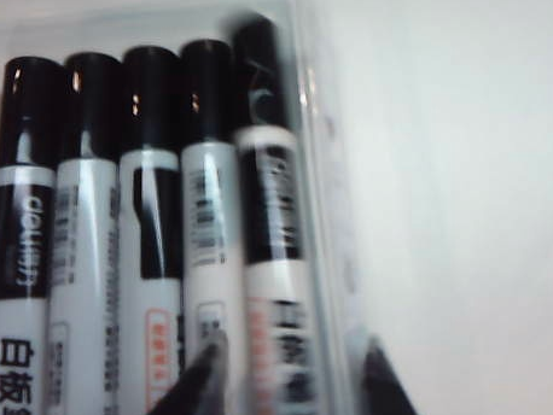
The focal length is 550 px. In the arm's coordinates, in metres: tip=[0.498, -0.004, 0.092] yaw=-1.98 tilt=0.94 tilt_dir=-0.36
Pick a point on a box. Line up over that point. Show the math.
Box: at (315, 69)
Spot straight below the gripper: (308, 370)
Gap right in the image ~ -0.003 m
Gap up in the image ~ 0.085 m
Image right, in the arm's axes = (cos(yaw), sin(yaw)) = (cos(-1.98), sin(-1.98)) = (-0.398, -0.917)
Image up, in the arm's axes = (-sin(yaw), cos(yaw)) = (0.917, -0.398)
Move = gap right * image right + gap up * image up = -0.003 * (-0.398, -0.917) + 0.085 * (0.917, -0.398) = (0.079, -0.031) m
Goal = tip + move = (0.498, -0.004) + (0.079, -0.031) = (0.577, -0.035) m
Distance to move = sqrt(0.079**2 + (-0.031)**2) = 0.085 m
Lined up before moving (within 0.02 m)? 0.085 >= 0.02, so no
